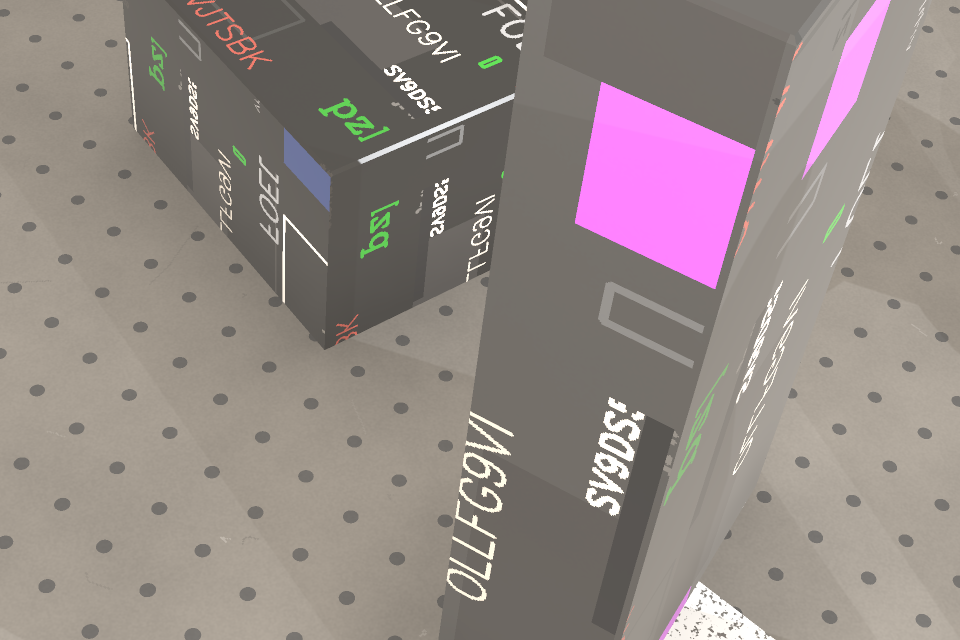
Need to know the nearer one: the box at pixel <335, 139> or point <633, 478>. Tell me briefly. Weighing the box at pixel <335, 139> against point <633, 478> for camera distance, the nearer is point <633, 478>.
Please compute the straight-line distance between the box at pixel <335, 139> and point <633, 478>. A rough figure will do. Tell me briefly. The straight-line distance between the box at pixel <335, 139> and point <633, 478> is 14 centimeters.
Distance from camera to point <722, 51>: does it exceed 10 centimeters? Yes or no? Yes
